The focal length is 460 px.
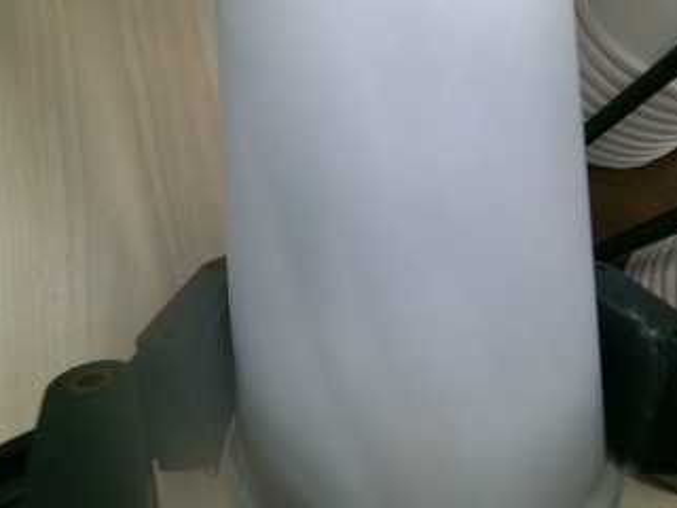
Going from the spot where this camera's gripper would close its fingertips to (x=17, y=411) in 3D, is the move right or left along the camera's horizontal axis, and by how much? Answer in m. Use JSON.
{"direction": "left", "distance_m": 0.104}

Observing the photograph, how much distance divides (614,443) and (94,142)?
16.7 centimetres

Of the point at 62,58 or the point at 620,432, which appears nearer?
the point at 620,432

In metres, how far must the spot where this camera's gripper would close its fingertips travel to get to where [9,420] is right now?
0.12

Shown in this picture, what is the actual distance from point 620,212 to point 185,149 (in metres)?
0.16

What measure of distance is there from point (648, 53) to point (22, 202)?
0.19 m

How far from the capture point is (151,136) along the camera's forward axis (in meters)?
0.16

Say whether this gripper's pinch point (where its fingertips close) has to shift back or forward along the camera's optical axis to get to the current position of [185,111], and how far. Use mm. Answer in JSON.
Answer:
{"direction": "forward", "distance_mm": 53}

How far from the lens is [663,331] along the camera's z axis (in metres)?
0.06

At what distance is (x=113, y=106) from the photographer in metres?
0.16

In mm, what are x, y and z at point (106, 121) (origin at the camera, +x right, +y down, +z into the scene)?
(-79, -45, 161)

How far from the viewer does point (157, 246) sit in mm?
151

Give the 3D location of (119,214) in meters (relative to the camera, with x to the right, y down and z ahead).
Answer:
(-0.070, -0.013, 0.152)

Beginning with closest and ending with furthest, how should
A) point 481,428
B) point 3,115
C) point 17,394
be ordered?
point 481,428, point 17,394, point 3,115

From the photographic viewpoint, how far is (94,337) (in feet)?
0.46

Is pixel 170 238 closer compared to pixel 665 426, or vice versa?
pixel 665 426

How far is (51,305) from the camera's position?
0.14 metres

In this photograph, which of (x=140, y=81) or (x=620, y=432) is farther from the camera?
(x=140, y=81)

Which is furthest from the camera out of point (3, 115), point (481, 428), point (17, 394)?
point (3, 115)

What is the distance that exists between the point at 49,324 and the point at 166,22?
115 millimetres

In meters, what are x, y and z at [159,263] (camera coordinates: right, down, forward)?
(-0.057, 0.003, 0.149)

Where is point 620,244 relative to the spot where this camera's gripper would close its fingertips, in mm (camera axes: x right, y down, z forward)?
(71, -9, 23)

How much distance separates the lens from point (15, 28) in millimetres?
166

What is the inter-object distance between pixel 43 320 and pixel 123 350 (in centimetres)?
2.5

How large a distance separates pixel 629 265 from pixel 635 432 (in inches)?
4.37

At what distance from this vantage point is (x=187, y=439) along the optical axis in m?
0.06

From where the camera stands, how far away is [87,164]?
156 mm
